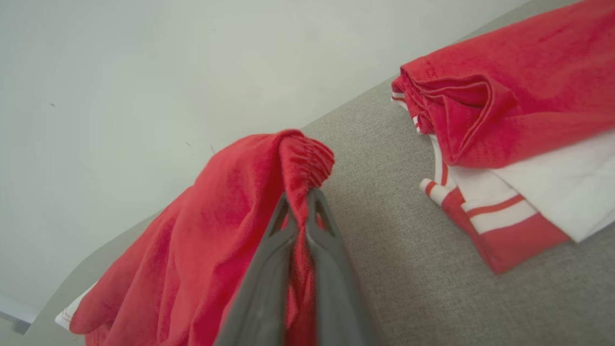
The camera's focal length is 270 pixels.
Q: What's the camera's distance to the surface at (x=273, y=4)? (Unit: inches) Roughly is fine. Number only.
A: 16
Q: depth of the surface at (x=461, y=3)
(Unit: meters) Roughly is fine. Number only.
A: 0.39
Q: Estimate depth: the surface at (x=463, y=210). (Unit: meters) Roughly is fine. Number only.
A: 0.13
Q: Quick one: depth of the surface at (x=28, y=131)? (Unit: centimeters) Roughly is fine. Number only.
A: 52
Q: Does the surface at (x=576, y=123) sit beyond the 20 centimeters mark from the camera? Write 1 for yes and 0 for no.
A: 0
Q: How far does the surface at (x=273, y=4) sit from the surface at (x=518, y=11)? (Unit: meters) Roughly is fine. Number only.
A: 0.31
